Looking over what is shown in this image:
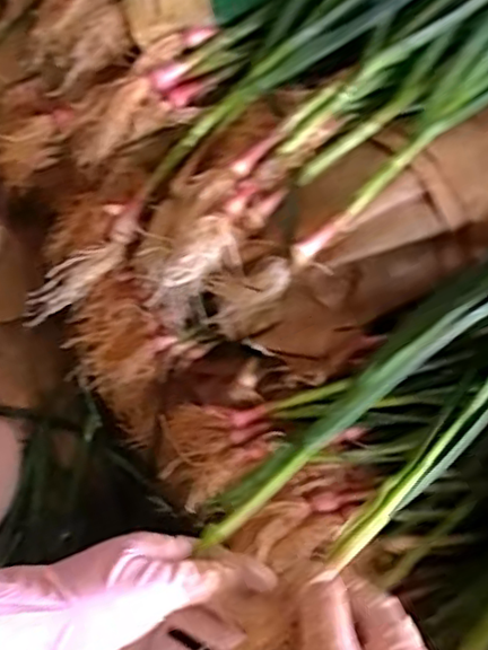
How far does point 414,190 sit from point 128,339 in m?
0.265

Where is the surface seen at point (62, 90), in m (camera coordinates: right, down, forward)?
(-0.171, -0.219, 0.631)

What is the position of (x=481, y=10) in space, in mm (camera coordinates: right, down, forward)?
(186, -254, 609)

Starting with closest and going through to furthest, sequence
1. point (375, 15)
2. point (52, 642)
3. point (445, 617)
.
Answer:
point (52, 642), point (445, 617), point (375, 15)

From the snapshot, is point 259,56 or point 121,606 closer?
point 121,606

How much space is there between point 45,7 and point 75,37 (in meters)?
0.039

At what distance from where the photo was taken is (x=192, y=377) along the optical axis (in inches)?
24.76

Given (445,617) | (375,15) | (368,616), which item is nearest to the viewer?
(368,616)

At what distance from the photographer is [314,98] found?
587 millimetres

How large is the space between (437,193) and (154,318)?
25.0 centimetres

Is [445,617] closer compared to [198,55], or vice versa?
[445,617]

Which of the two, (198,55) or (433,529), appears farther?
(198,55)

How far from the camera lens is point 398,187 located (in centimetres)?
57.3

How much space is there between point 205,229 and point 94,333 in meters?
0.154

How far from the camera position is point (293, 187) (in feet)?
1.914

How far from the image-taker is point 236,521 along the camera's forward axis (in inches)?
16.81

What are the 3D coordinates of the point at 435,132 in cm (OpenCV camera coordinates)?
(14.4, -15.0, 58.1)

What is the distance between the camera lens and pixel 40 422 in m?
0.734

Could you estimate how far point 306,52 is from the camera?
0.596m

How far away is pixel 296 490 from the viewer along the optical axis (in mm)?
545

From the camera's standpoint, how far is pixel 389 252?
1.937 feet

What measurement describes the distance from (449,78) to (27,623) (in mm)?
515

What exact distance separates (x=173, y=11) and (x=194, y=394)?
33.2cm
